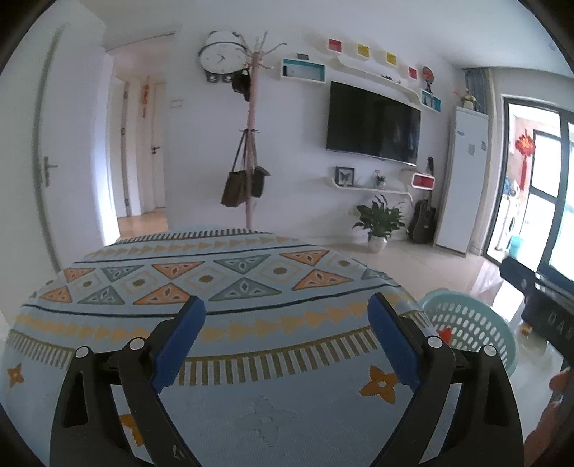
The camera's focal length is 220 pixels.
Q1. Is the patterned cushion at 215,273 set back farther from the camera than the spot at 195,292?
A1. Yes.

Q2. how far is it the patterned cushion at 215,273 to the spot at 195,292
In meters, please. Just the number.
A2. 0.048

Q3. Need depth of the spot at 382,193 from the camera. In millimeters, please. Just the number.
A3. 2008

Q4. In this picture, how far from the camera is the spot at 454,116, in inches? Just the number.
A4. 66.2

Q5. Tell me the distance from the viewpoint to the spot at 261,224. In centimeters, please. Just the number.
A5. 188.0

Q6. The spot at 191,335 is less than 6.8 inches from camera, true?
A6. Yes.

